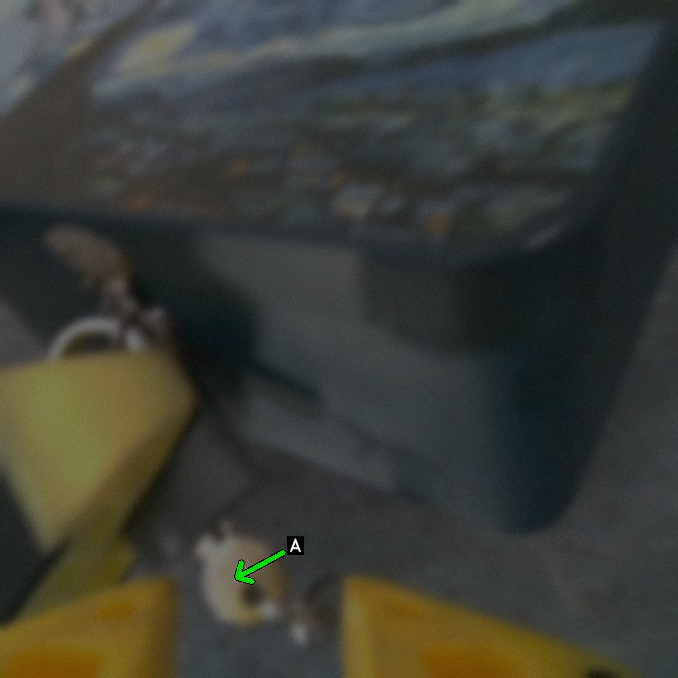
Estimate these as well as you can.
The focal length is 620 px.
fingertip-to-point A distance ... 2.6 cm
